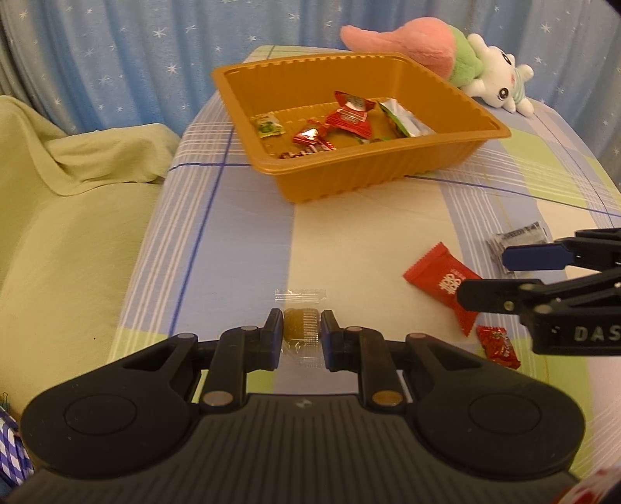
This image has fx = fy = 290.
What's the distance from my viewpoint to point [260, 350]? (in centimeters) Around 9.7 centimeters
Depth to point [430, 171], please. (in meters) Around 0.288 meters
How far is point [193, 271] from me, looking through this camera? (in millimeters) Around 211 millimeters
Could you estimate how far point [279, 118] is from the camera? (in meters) Around 0.327 meters
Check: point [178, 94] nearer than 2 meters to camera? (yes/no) Yes
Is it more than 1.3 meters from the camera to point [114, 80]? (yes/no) No
